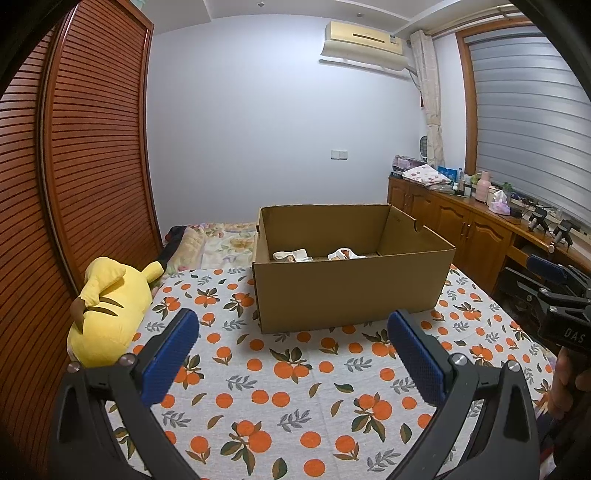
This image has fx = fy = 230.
The spot at pixel (345, 141) — depth? Give it in m. Use a full sentence.
Answer: The camera is separated from the spot at pixel (345, 141) by 2.04 metres.
Figure out whether the spot at pixel (417, 219) or the spot at pixel (179, 337) is nearer the camera. Use a full sentence.
Answer: Out of the spot at pixel (179, 337) and the spot at pixel (417, 219), closest to the camera is the spot at pixel (179, 337).
Give an estimate of the distance between the spot at pixel (323, 164) and the spot at pixel (171, 180). Give it in m. Use a full sentence.
Answer: distance from the spot at pixel (323, 164) to the spot at pixel (171, 180) is roughly 1.51 metres
So how far away from us is the spot at pixel (171, 180) in this picture? Give it in m. Use a full sentence.
Answer: The spot at pixel (171, 180) sits 1.93 metres from the camera.
Where along the depth axis is the spot at pixel (344, 196), counting from the camera? Give it in m. Use a full sentence.
Answer: The spot at pixel (344, 196) has a depth from the camera of 2.29 metres.
Length of the straight line joining the spot at pixel (417, 219) and the spot at pixel (179, 337)? Give it in m. Use a full sentence.
Answer: A straight line from the spot at pixel (417, 219) to the spot at pixel (179, 337) would be 2.14 metres long.
